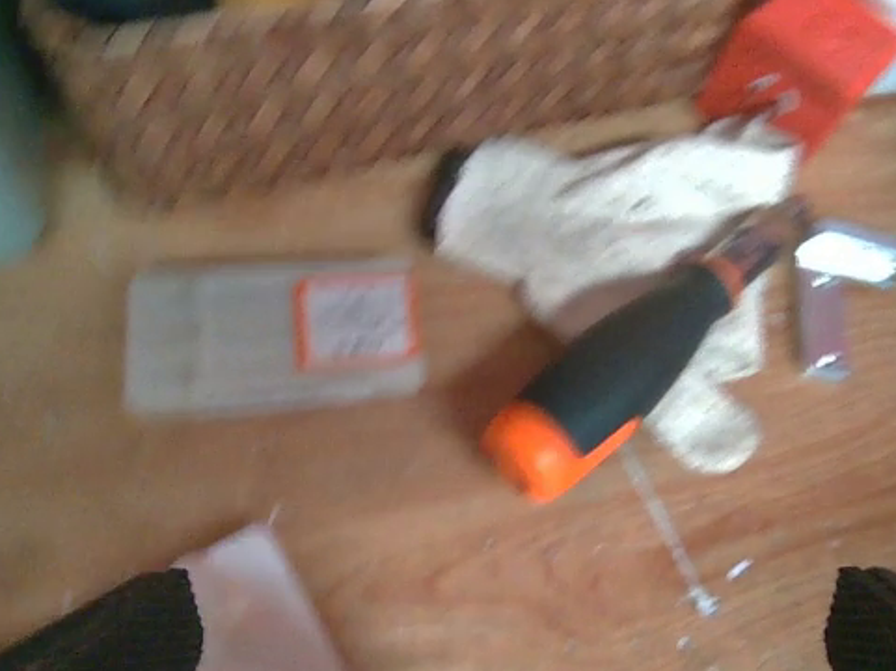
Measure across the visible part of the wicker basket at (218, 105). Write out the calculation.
Real span ≈ 26.0 cm
Opposite edges: (37, 45), (689, 95)
Span in the image = √((689 - 37)² + (95 - 45)²) = 654 px
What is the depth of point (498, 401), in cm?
27.3
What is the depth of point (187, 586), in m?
0.09
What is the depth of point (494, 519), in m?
0.25
